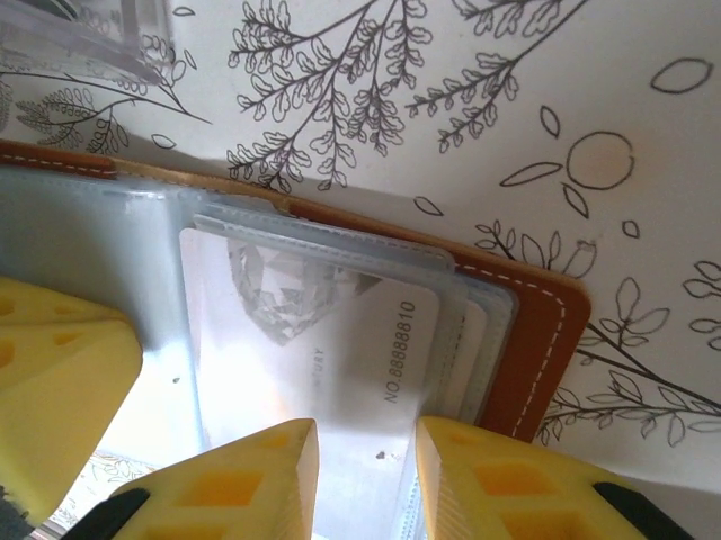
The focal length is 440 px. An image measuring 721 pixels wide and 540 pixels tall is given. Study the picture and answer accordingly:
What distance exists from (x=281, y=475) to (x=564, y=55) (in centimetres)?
7.4

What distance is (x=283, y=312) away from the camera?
0.089 m

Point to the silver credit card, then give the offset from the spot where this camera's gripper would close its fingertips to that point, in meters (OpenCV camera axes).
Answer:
(328, 338), offset (-0.008, -0.022, -0.005)

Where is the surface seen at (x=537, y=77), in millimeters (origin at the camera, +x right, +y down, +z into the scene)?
(25, -28, 64)

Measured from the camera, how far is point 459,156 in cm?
7.3

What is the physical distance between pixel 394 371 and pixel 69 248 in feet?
0.280

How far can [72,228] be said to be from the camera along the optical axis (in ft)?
0.342

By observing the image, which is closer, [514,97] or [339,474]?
[514,97]

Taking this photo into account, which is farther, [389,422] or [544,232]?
[389,422]

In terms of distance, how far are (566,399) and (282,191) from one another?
0.070 meters

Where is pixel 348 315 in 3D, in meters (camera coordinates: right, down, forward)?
(-0.003, 0.009, 0.084)

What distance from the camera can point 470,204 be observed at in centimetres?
7.6

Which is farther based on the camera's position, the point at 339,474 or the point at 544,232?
the point at 339,474

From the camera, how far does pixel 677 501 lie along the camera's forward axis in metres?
0.084

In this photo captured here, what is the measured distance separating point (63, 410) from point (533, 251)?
0.310 feet

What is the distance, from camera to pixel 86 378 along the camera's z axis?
9.1 cm

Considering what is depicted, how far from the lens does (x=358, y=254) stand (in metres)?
0.078

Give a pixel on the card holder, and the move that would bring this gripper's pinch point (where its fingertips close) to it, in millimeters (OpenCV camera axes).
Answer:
[541,327], offset (30, -25, -17)

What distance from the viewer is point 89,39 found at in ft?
0.274
